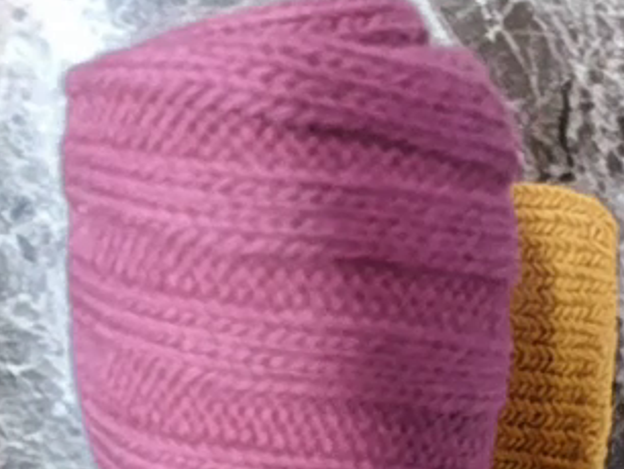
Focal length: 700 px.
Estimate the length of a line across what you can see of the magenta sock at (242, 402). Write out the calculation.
Physical span: about 3.7 cm
Edge pixels: (85, 409), (505, 391)
Span in the image = sqrt((505 - 85)^2 + (409 - 391)^2) = 420 px
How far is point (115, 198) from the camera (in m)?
0.053
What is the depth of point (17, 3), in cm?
9.2
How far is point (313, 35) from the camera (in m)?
0.050
